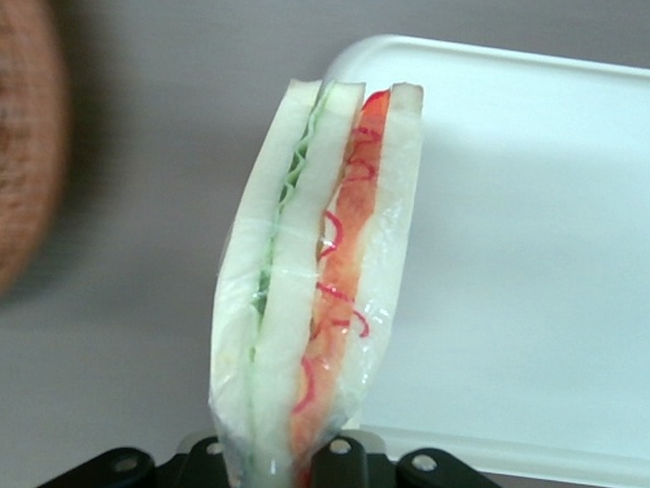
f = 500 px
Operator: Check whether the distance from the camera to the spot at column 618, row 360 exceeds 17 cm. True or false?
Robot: true
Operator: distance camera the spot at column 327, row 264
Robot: The camera is 13.3 cm from the spot at column 327, row 264.
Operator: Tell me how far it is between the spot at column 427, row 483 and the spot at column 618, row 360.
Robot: My estimate is 27.2 cm.
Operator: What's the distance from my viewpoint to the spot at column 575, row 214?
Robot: The depth is 28.4 cm.
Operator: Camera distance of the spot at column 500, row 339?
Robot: Approximately 31.6 cm.
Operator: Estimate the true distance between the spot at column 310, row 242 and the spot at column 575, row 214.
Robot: Roughly 20.9 cm.
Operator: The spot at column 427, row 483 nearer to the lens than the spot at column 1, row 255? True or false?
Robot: true
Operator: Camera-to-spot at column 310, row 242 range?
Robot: The depth is 13.6 cm.
